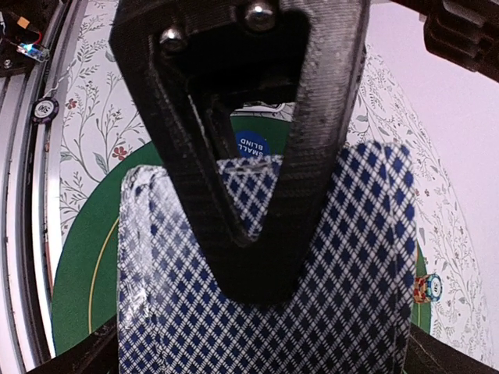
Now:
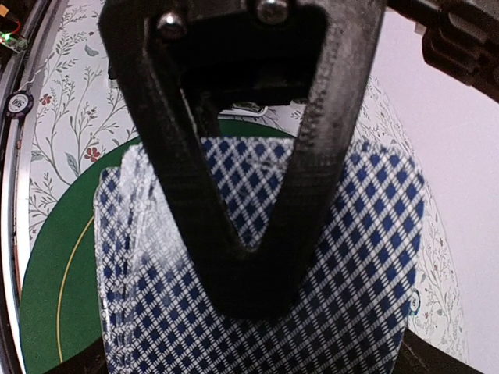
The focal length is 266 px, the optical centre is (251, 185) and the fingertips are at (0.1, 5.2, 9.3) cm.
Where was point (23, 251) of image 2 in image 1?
[55, 247]
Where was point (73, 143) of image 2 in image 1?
[100, 143]
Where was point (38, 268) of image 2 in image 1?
[70, 262]
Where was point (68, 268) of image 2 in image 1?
[99, 259]
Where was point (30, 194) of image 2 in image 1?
[61, 192]
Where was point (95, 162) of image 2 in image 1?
[123, 160]
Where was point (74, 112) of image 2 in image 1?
[100, 114]
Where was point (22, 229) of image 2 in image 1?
[53, 226]
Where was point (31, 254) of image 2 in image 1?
[63, 248]
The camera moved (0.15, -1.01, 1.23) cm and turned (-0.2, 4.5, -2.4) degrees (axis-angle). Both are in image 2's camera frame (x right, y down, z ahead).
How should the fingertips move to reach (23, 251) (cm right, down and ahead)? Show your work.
Same point in image 1: (55, 247)
Lens distortion: too large to triangulate
Depth by eye ≈ 16.3 cm
Right of the camera ≈ -19.3 cm
Down from the camera ≈ 5.6 cm
From the fingertips = (right, down, depth) − fingertips = (-19.3, 5.6, 16.3) − (0.1, 5.2, 9.3) = (-19.4, 0.4, 7.0) cm
Between the fingers? no
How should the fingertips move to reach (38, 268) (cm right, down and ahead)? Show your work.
Same point in image 1: (70, 262)
Lens distortion: too large to triangulate
Depth by eye ≈ 16.4 cm
Right of the camera ≈ -17.6 cm
Down from the camera ≈ 6.9 cm
From the fingertips = (right, down, depth) − fingertips = (-17.6, 6.9, 16.4) − (0.1, 5.2, 9.3) = (-17.7, 1.7, 7.1) cm
Between the fingers? no
